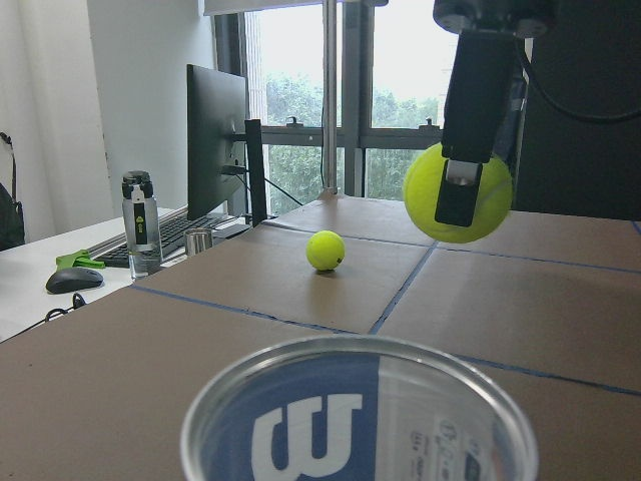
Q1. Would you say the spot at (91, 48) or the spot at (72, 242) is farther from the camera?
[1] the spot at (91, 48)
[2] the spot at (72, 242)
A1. 1

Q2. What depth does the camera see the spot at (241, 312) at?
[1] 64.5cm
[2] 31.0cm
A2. 1

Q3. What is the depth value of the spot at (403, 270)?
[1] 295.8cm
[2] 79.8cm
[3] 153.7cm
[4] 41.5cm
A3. 2

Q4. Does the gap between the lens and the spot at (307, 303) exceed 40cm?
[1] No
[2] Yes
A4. 2

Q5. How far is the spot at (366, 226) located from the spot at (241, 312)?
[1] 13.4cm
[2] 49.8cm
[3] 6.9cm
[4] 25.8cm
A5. 2

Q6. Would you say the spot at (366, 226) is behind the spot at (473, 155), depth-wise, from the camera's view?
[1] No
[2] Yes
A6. 2

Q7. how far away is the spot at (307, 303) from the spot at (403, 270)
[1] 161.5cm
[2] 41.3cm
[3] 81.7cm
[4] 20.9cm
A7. 4

